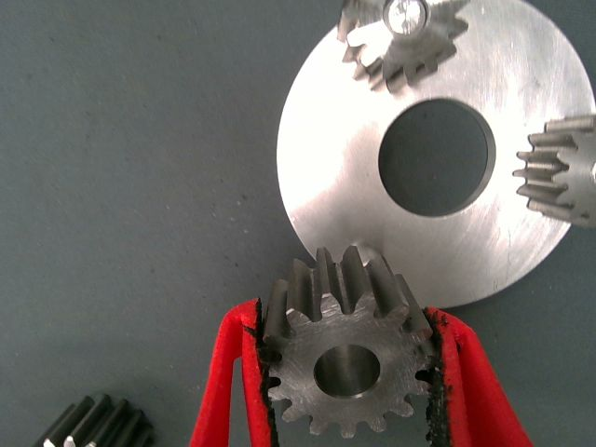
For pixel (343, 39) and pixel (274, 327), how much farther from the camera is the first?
That's about 0.060 meters.

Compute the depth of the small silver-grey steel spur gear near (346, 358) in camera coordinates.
0.088 meters from the camera.

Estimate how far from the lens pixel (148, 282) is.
The camera is 0.178 meters from pixel (148, 282).

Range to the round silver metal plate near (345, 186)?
Its depth is about 0.161 meters.

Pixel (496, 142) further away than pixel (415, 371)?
yes

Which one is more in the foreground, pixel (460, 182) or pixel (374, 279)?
Pixel (374, 279) is in front.

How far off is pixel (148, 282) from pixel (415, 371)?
Best guess: 0.140 meters.

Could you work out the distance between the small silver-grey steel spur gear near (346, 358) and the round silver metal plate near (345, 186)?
Roughly 0.088 meters.

